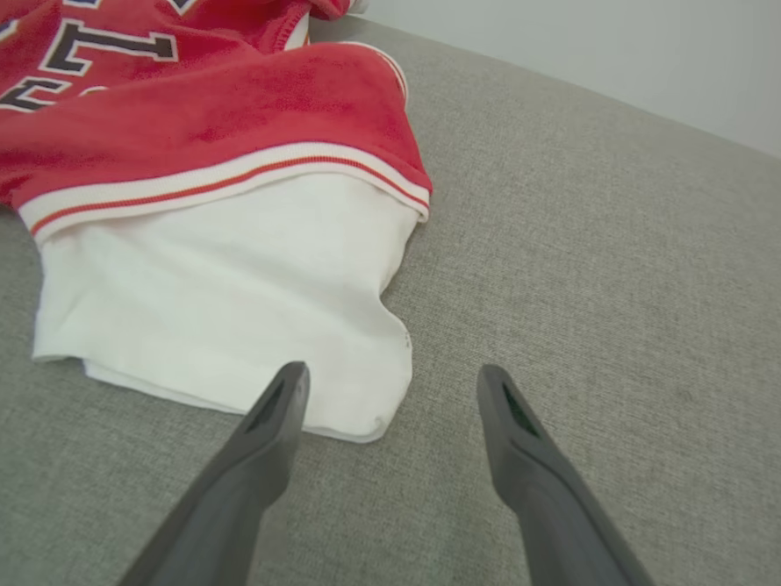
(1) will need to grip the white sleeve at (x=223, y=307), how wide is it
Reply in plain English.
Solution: About 80 mm, judging by the image.
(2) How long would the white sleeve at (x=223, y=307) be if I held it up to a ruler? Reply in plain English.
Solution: Probably 120 mm.
